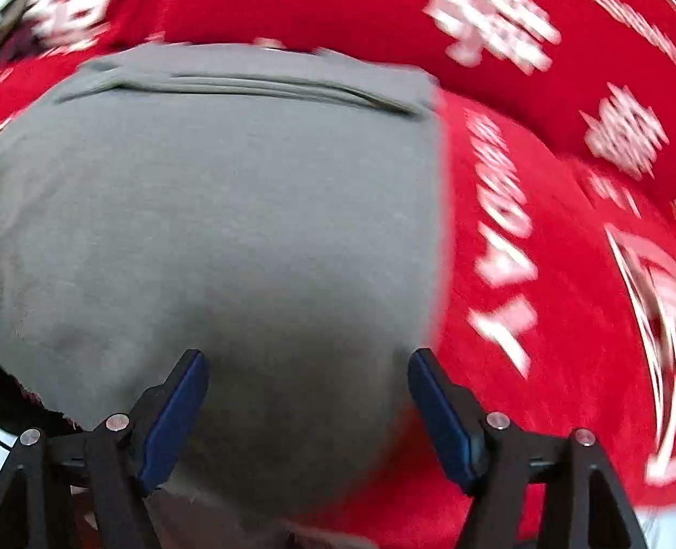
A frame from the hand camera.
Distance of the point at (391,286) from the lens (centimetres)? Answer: 14.9
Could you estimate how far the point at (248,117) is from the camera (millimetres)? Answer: 214
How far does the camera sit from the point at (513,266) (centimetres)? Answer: 17.8
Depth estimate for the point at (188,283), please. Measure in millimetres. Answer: 132
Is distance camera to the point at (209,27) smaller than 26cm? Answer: no
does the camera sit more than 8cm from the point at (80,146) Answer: yes
